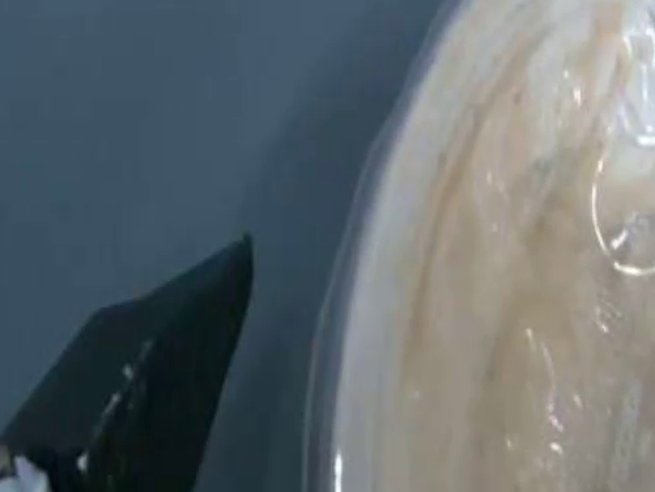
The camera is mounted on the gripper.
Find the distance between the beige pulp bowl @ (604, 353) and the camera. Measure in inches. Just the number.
7.1
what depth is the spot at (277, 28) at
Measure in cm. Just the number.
21.4
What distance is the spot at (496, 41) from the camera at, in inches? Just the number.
5.9
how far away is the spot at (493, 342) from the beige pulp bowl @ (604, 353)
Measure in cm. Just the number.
4.0
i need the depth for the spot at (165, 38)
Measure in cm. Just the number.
19.9
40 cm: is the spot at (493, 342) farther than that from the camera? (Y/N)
N
